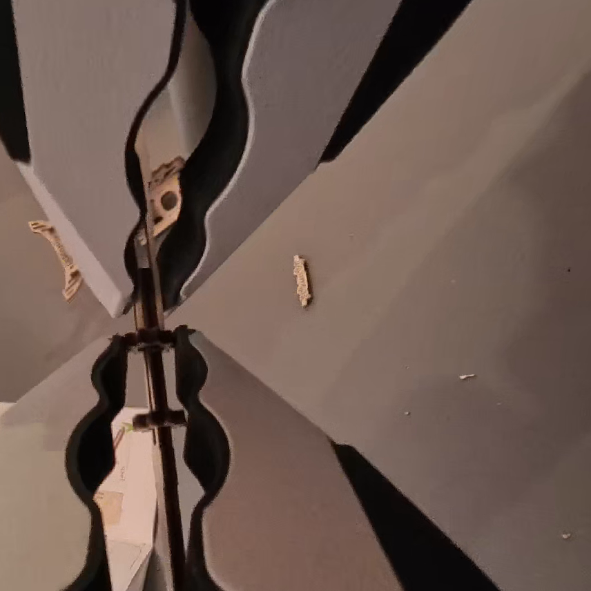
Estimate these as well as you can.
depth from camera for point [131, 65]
It's roughly 9.5cm from the lens.

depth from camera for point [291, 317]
It's roughly 34.3cm from the lens.

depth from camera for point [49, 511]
It's roughly 7.0cm from the lens.

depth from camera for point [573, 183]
It's roughly 32.0cm from the lens.

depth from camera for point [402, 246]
It's roughly 33.6cm from the lens.

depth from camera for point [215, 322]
It's roughly 35.9cm from the lens.

